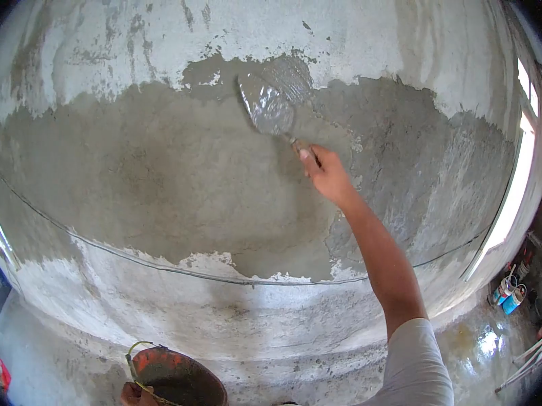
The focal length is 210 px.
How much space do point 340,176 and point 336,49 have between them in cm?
31.4

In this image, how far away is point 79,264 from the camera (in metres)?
0.623

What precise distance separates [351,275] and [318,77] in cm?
70.5

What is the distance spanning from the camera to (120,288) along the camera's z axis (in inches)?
27.43

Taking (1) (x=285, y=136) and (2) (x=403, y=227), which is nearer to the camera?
(1) (x=285, y=136)

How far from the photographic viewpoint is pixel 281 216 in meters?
0.600

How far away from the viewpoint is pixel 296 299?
2.577 ft

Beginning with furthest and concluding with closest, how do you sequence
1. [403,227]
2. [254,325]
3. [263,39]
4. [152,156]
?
1. [254,325]
2. [403,227]
3. [152,156]
4. [263,39]

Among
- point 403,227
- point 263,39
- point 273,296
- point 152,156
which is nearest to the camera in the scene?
point 263,39

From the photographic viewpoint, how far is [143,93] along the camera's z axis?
38.8 centimetres

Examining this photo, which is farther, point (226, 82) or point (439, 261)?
point (439, 261)

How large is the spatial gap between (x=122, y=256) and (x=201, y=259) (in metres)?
0.328

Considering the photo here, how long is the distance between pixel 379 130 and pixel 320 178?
0.269m

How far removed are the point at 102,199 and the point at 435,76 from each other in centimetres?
111.6

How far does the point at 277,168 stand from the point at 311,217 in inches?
7.21

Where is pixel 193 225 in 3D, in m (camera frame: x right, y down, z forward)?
(-0.229, 0.067, 0.587)

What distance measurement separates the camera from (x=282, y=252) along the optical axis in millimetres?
663

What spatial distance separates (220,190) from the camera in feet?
1.785

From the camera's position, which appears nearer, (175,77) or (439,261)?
(175,77)

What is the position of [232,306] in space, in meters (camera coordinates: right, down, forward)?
(-0.158, 0.435, 0.788)

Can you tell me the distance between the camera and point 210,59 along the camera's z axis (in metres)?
0.375

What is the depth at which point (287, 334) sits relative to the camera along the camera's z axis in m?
0.970

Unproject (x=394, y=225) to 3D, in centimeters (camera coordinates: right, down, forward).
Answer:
(44.6, 7.8, 65.8)
